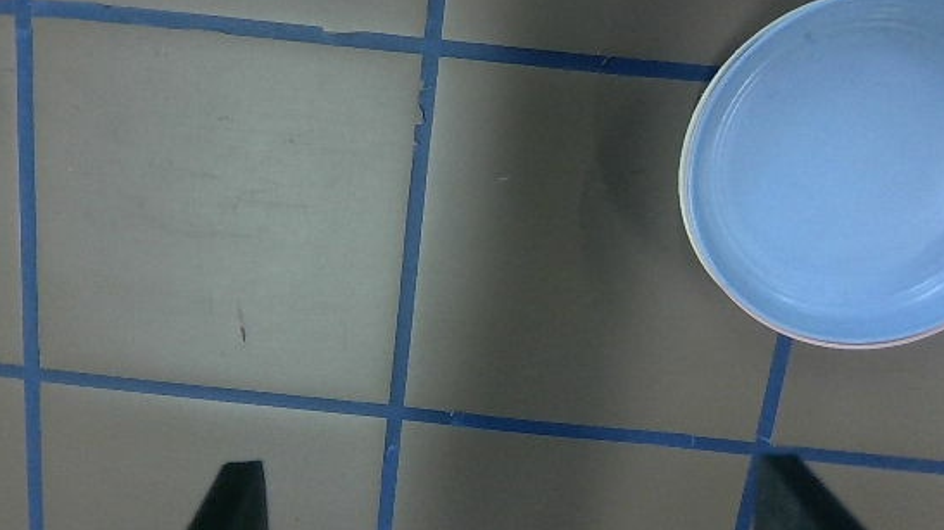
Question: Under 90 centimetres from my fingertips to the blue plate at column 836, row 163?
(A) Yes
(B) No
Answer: (A) Yes

